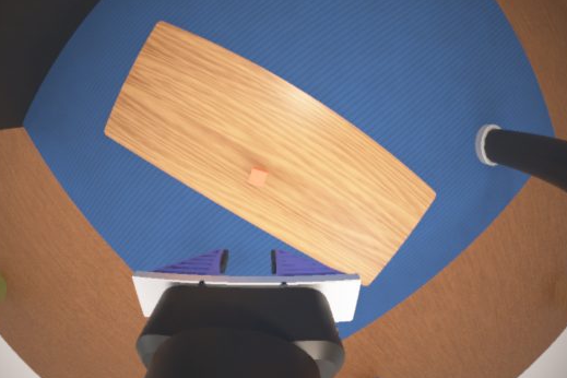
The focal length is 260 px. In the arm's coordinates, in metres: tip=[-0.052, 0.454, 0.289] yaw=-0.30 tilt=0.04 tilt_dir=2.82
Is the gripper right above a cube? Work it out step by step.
Cube: at (258, 176)
Where the gripper would land: (268, 169)
Offset right in the image ≈ -0.016 m
Offset up in the image ≈ -0.008 m
Image right, in the arm's axes = (cos(yaw), sin(yaw)) = (cos(-0.30), sin(-0.30)) = (0.955, -0.296)
Image up, in the arm's axes = (-sin(yaw), cos(yaw)) = (0.296, 0.955)
Move = offset right · image right + offset up · image up = -0.016 · (0.955, -0.296) + (-0.008) · (0.296, 0.955) = (-0.018, -0.003) m
New position = tip + move = (-0.052, 0.454) + (-0.018, -0.003) = (-0.070, 0.451) m
Distance to move = √((-0.018)² + (-0.003)²) = 0.018 m
Lined up (within 0.02 m)? 0.018 < 0.02, so yes
